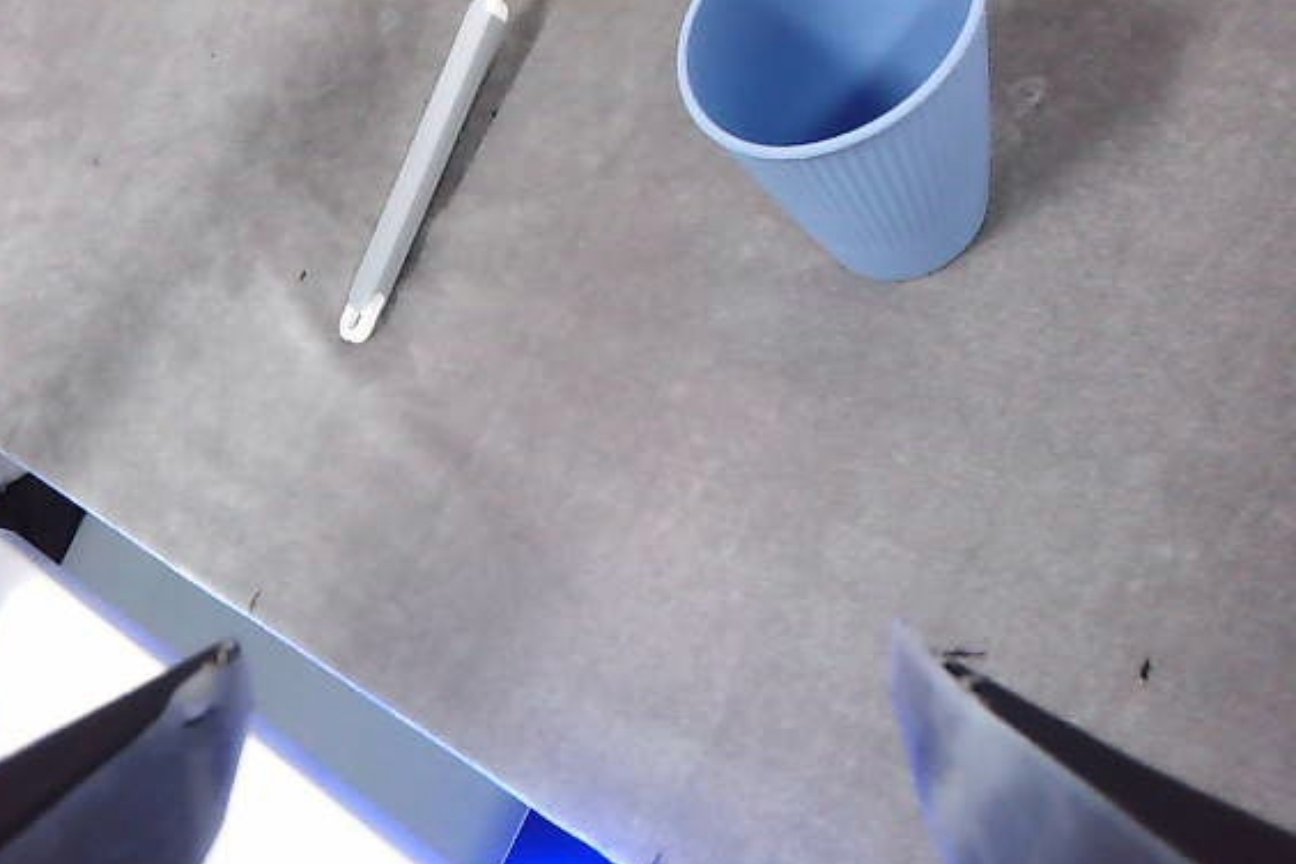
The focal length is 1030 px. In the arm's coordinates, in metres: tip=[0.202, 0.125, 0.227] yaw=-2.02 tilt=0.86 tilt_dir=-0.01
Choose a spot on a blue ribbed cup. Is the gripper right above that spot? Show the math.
Blue ribbed cup: pixel (832, 51)
Going straight down, the gripper lands at: (887, 799)
Error right in the image ≈ 0.017 m (as if seen from straight overhead; perspective puts the point's pixel left of the landing spot)
Error up in the image ≈ 0.222 m
Image right, in the arm's axes = (cos(yaw), sin(yaw)) = (cos(-2.02), sin(-2.02)) = (-0.434, -0.901)
Image up, in the arm's axes = (-sin(yaw), cos(yaw)) = (0.901, -0.434)
Move = error right × image right + error up × image up = 0.017 × (-0.434, -0.901) + 0.222 × (0.901, -0.434) = (0.193, -0.112) m
Goal = tip + move = (0.202, 0.125) + (0.193, -0.112) = (0.395, 0.013) m
Distance to move = √(0.193² + (-0.112)²) = 0.223 m
Lined up (within 0.02 m)? 0.223 ≥ 0.02, so no
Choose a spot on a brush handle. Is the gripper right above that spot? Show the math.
Brush handle: pixel (481, 33)
Going straight down, the gripper lands at: (887, 799)
Error right in the image ≈ -0.138 m
Error up in the image ≈ 0.324 m
Image right, in the arm's axes = (cos(yaw), sin(yaw)) = (cos(-2.02), sin(-2.02)) = (-0.434, -0.901)
Image up, in the arm's axes = (-sin(yaw), cos(yaw)) = (0.901, -0.434)
Move = error right × image right + error up × image up = -0.138 × (-0.434, -0.901) + 0.324 × (0.901, -0.434) = (0.352, -0.016) m
Goal = tip + move = (0.202, 0.125) + (0.352, -0.016) = (0.554, 0.109) m
Distance to move = √(0.352² + (-0.016)²) = 0.352 m
Lined up (within 0.02 m)? 0.352 ≥ 0.02, so no
